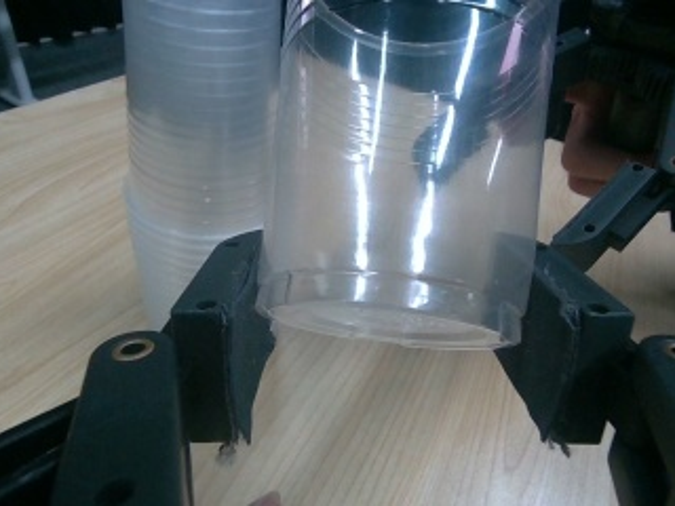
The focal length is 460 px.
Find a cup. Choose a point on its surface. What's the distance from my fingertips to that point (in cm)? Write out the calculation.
Where the fingertips would meet: at (376, 283), depth ≈ 11.4 cm
Cup: at (401, 222), depth ≈ 7.6 cm
Ahead = object depth − fingertip depth = 7.6 − 11.4 = -3.8 cm
Right of the fingertips ≈ 0.1 cm
Down from the fingertips ≈ -1.3 cm
Straight-line distance = √(ahead² + right² + down²) = √((-3.8)² + 0.1² + (-1.3)²) = 4.0 cm
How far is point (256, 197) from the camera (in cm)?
18.2
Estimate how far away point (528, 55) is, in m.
0.081
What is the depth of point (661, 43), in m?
0.168
